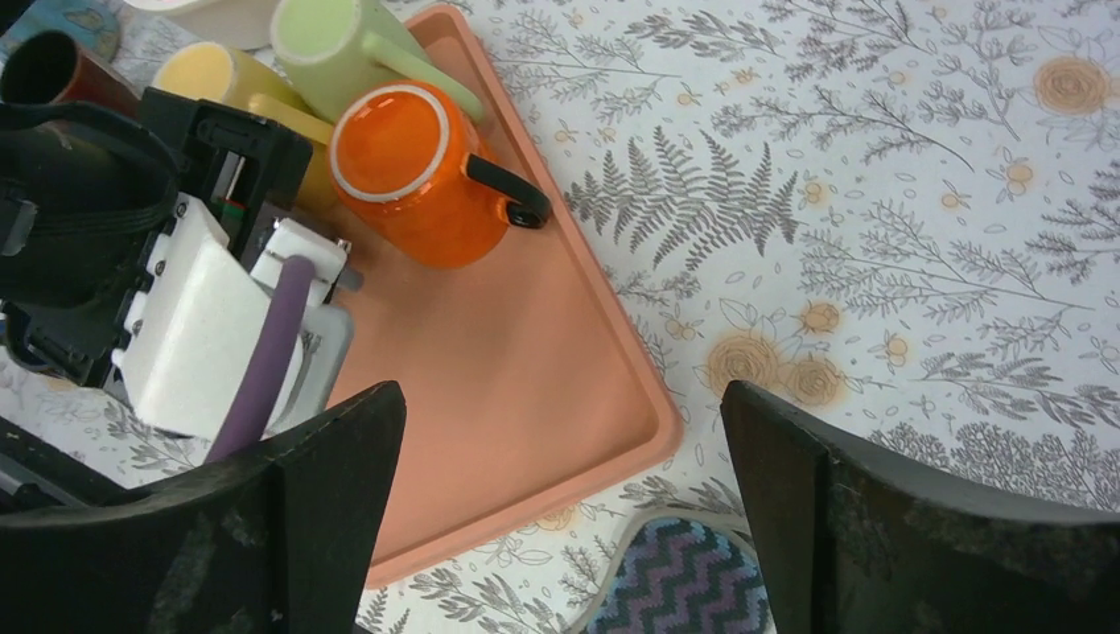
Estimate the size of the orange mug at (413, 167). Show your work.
Physical size: about 11.5 cm
Opposite edges: (351, 104), (492, 247)
Size in pixels = sqrt((492 - 351)^2 + (247 - 104)^2) = 201 px
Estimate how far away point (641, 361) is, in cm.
31.8
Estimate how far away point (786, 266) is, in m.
0.353
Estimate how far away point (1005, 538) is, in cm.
5.4
